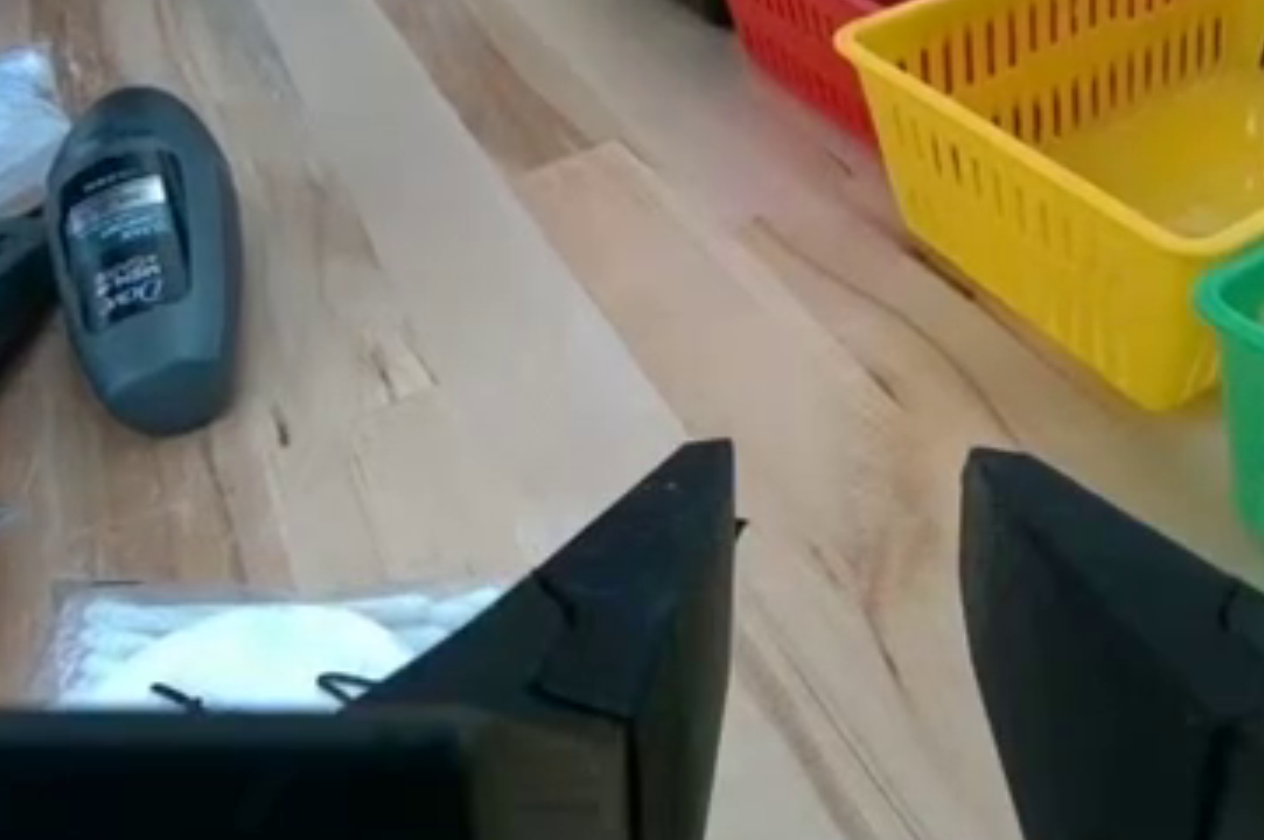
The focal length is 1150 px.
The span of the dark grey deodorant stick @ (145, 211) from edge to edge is 0.047 metres.
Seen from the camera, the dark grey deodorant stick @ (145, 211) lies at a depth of 0.285 metres.
